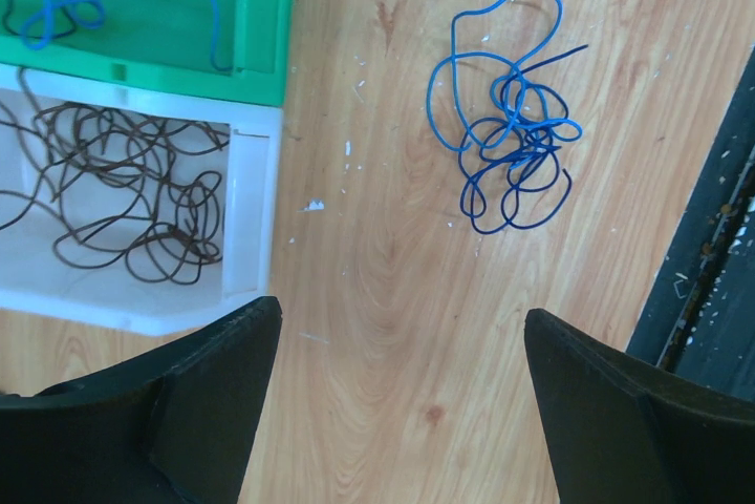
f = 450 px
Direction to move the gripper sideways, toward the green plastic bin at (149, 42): left.
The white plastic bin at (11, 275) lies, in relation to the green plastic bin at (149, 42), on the left side of it in the image.
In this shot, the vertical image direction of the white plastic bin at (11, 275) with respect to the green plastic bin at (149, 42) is down.
